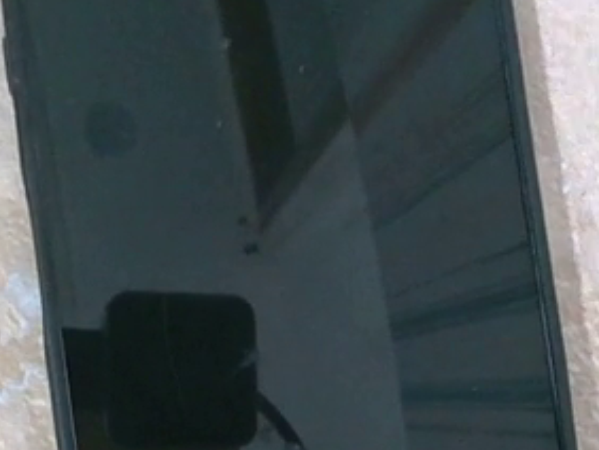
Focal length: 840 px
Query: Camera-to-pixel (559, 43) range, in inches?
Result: 5.6 inches.
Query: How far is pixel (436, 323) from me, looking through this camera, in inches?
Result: 4.9 inches.
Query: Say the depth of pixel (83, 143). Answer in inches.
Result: 4.7 inches.
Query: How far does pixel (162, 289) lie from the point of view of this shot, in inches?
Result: 4.6 inches.
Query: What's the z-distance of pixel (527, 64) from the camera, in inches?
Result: 5.5 inches.
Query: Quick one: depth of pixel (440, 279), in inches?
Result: 4.9 inches.
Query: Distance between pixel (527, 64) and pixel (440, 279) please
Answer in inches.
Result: 1.6 inches.
